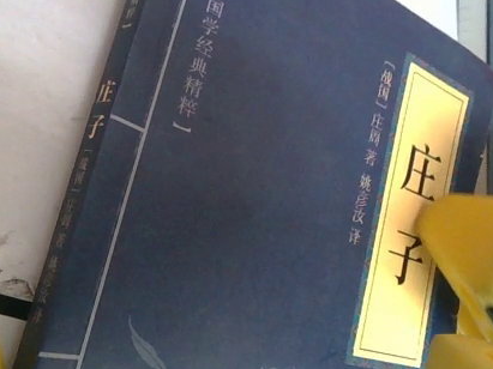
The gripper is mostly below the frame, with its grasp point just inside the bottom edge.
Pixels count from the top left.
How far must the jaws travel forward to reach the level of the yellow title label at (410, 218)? Only counting the approach direction, the yellow title label at (410, 218) is forward of the fingertip plane by 5.8 cm.
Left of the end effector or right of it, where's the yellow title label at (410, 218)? The yellow title label at (410, 218) lies to the gripper's right.
